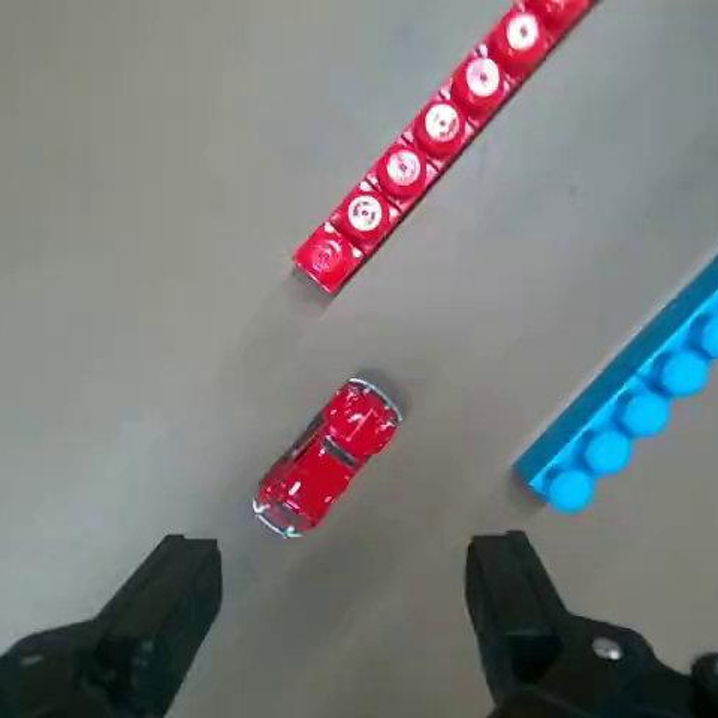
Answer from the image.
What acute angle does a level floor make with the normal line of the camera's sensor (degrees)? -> 81°.
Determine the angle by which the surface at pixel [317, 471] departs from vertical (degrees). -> 88°.
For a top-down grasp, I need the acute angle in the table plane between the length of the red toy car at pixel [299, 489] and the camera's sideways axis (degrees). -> 50°.
